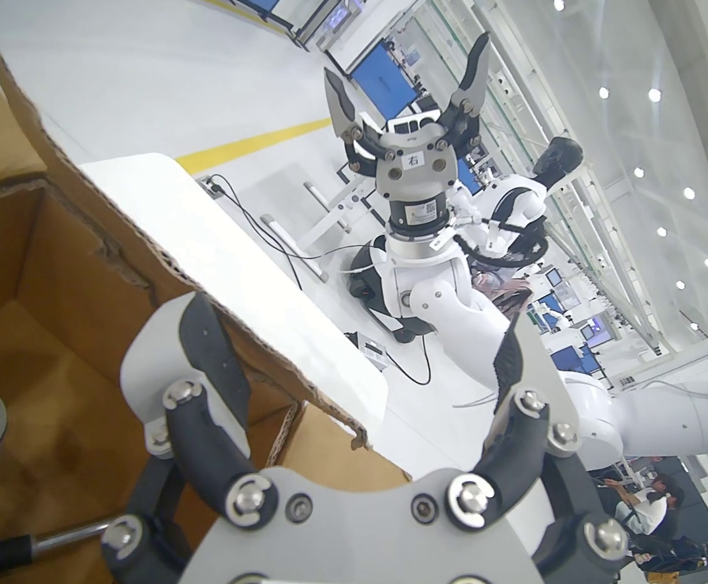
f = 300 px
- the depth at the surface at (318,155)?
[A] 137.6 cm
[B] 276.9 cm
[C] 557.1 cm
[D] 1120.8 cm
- B
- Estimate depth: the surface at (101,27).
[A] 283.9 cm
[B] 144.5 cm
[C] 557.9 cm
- B
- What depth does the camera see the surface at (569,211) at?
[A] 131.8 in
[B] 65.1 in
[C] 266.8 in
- C
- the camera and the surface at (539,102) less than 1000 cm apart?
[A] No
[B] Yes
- B
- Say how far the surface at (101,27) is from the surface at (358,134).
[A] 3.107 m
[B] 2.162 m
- B
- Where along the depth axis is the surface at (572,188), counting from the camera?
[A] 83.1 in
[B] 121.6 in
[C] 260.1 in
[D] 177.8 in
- C
